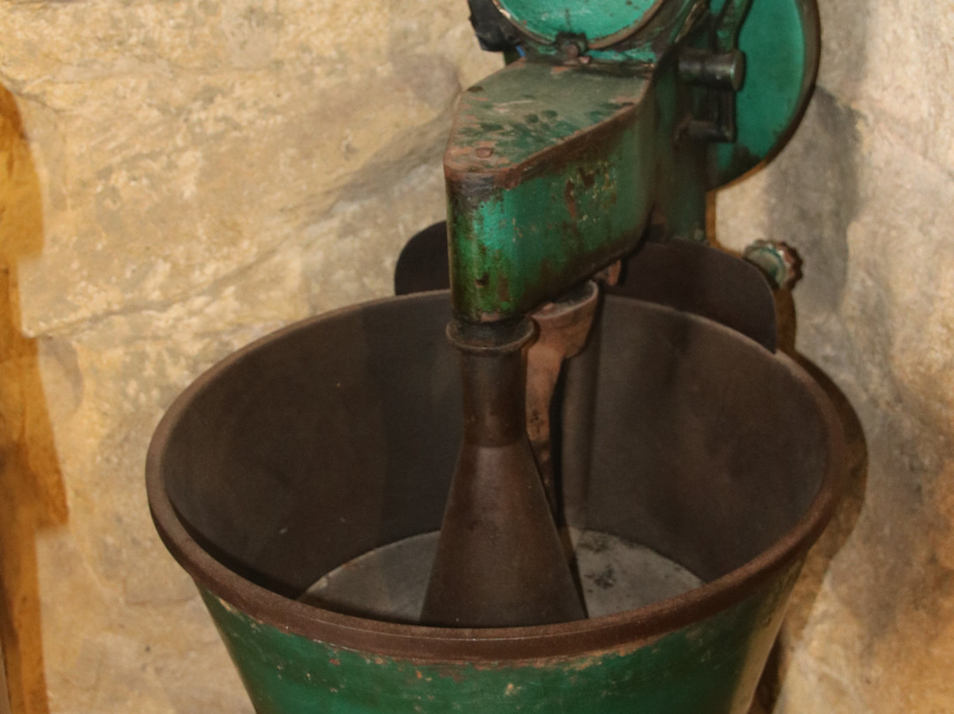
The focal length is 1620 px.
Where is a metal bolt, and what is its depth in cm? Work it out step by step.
Pixel: (713, 68)
Opposite edges: (679, 63), (744, 72)
Size in pixels = √((744 - 679)² + (72 - 63)²) = 66 px
Actual size ≈ 5.9 cm
Depth = focal length · actual size / size in pixels = 1620 · 5.9 / 66 = 144.8 cm
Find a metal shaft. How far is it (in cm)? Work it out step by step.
Pixel: (498, 501)
Opposite edges: (489, 326), (503, 625)
Size in pixels = √((503 - 489)² + (625 - 326)²) = 299 px
Actual size ≈ 25.7 cm
Depth = focal length · actual size / size in pixels = 1620 · 25.7 / 299 = 139.2 cm
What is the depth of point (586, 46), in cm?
142.4
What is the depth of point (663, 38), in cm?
140.9
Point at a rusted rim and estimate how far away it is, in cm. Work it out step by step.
Pixel: (485, 640)
Opposite edges: (165, 544), (795, 558)
Size in pixels = √((795 - 165)² + (558 - 544)²) = 630 px
Actual size ≈ 46.3 cm
Depth = focal length · actual size / size in pixels = 1620 · 46.3 / 630 = 119.1 cm
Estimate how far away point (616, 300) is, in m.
1.61
